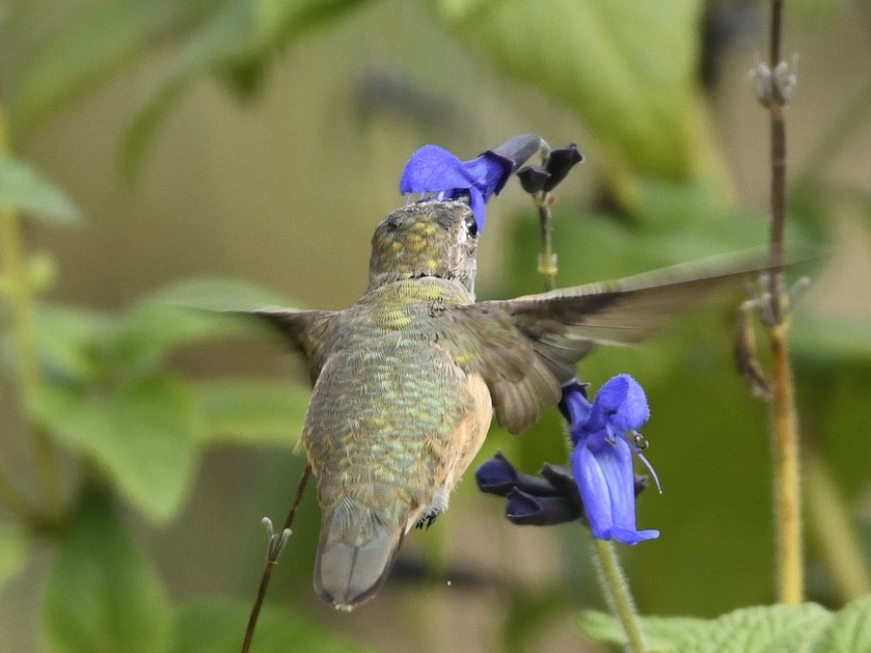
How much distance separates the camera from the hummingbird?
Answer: The hummingbird sits about 37.1 centimetres away.
